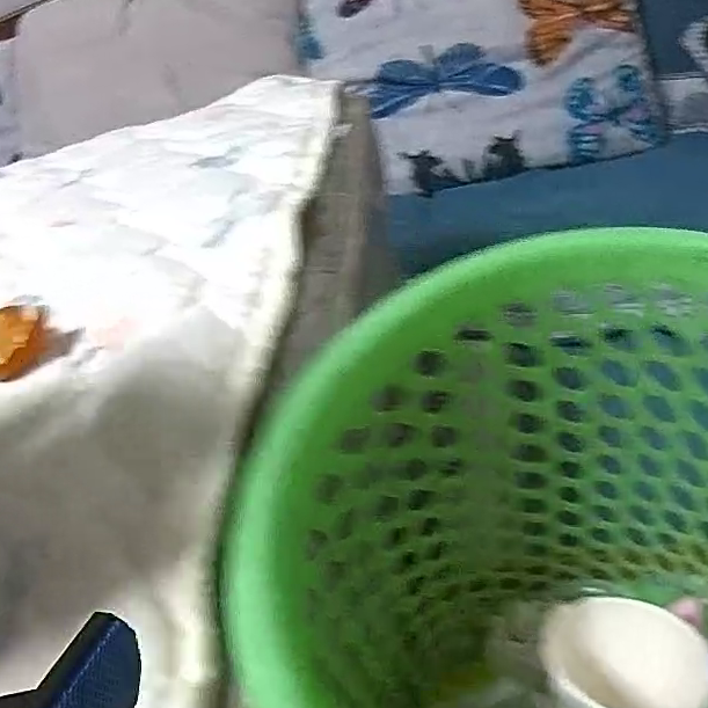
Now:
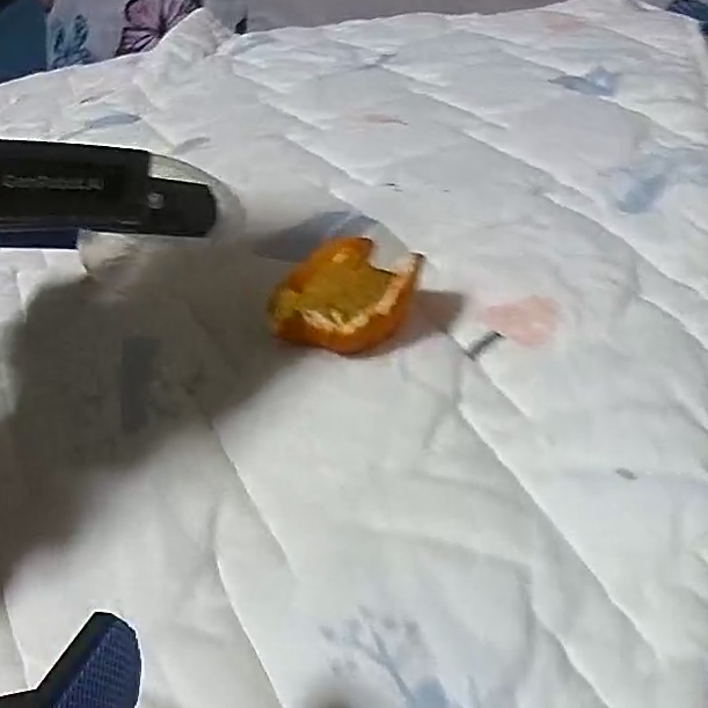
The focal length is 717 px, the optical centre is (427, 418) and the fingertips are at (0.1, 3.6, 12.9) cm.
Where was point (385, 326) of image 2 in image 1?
[26, 357]
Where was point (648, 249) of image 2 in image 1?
[210, 270]
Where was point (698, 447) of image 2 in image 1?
[198, 382]
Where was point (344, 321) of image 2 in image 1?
[0, 357]
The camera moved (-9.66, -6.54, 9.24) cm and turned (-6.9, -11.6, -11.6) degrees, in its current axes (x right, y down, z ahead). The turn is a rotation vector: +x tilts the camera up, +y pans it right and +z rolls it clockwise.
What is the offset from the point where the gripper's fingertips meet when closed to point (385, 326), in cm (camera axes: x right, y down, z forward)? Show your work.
Match in image 1: (26, 357)
Lens distortion: too large to triangulate
Depth by eye ≈ 21.5 cm
Right of the camera = (x − centre x) × depth ÷ focal length = (385 − 427) × 21.5 ÷ 717 = -1.3 cm
Down from the camera = (y − centre y) × depth ÷ focal length = (326 − 418) × 21.5 ÷ 717 = -2.8 cm
Offset = (right, down, depth) − fingertips = (-1.3, -2.8, 21.5) − (0.1, 3.6, 12.9) = (-1.4, -6.4, 8.6) cm
Between the fingers? no
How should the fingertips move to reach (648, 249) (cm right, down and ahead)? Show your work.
Match in image 1: (210, 270)
Lens distortion: too large to triangulate
Depth by eye ≈ 24.5 cm
Right of the camera ≈ 8.0 cm
Down from the camera ≈ -6.1 cm
Offset = (right, down, depth) − fingertips = (8.0, -6.1, 24.5) − (0.1, 3.6, 12.9) = (7.9, -9.7, 11.6) cm
Between the fingers? no
